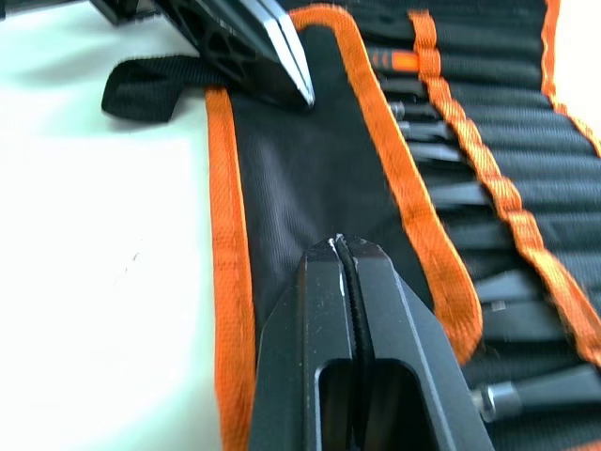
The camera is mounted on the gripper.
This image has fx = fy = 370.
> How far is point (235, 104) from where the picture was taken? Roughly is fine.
Its depth is about 132 millimeters.
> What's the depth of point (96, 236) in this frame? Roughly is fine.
Close to 102 millimeters.
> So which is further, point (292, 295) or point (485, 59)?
My answer is point (485, 59).
